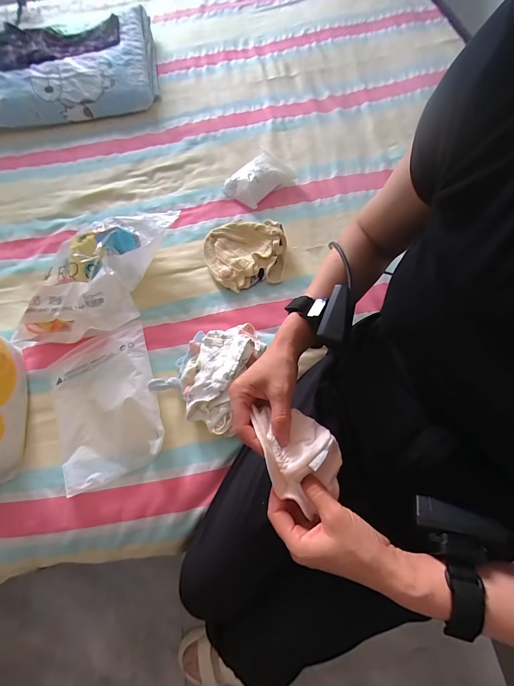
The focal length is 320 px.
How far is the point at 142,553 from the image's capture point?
21.04 inches

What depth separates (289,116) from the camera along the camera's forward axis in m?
0.83

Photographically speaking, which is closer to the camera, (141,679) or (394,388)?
(394,388)

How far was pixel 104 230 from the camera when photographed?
597 mm

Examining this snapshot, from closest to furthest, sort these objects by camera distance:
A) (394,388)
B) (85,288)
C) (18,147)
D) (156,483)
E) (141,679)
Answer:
(394,388)
(156,483)
(85,288)
(141,679)
(18,147)

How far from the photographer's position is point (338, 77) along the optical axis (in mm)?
867

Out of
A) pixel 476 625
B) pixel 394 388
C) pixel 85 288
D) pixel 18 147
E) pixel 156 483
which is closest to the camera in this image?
pixel 476 625

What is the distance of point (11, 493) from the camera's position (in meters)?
0.53

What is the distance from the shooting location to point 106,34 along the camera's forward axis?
0.94m

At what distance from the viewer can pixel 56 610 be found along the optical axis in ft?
2.71

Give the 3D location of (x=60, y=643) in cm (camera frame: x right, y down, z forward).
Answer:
(-49.0, 74.9, 79.7)

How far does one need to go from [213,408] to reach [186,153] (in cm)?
66.1

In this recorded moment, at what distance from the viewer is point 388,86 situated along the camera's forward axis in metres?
0.84

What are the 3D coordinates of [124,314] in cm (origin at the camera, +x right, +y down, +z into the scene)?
(-24.9, -5.4, 60.4)

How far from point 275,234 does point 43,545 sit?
66.7 centimetres

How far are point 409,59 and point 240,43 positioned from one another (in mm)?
535

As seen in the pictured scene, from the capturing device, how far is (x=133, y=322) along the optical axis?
23.65 inches

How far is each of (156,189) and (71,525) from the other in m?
0.71

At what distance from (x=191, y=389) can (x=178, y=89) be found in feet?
3.02

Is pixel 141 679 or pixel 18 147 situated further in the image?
pixel 18 147

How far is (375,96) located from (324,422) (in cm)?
88.0

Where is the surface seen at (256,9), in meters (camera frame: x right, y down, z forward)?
(-0.002, -1.067, 1.026)
